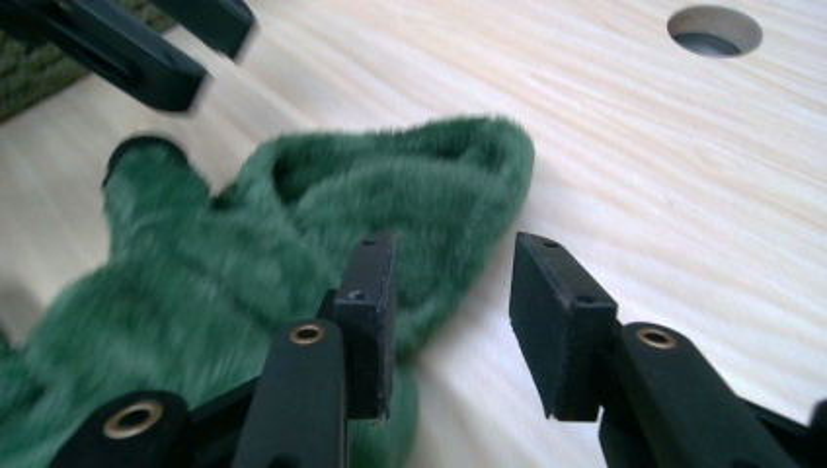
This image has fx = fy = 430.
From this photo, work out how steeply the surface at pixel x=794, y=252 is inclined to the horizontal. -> 0 degrees
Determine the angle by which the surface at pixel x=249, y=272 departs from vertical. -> 80 degrees
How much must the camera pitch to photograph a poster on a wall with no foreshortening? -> 59 degrees
